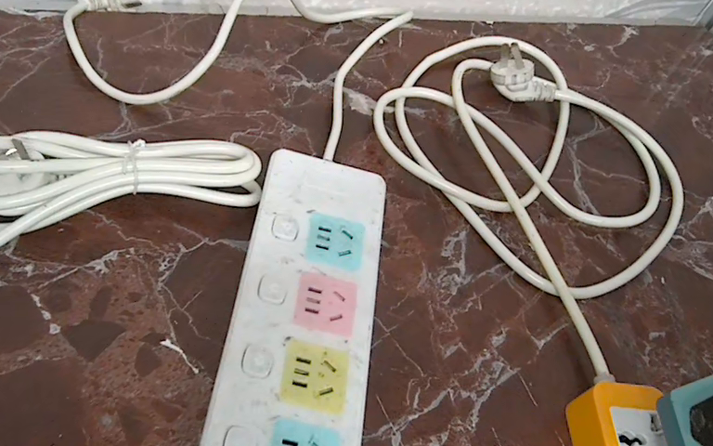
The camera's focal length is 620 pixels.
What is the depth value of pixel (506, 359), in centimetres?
40.4 cm
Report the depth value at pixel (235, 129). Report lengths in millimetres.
454 mm
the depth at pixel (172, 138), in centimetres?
43.4 cm
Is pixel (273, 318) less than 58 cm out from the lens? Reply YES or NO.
YES
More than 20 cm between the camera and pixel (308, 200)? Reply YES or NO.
YES
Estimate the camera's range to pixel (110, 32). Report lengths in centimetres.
47.6 cm
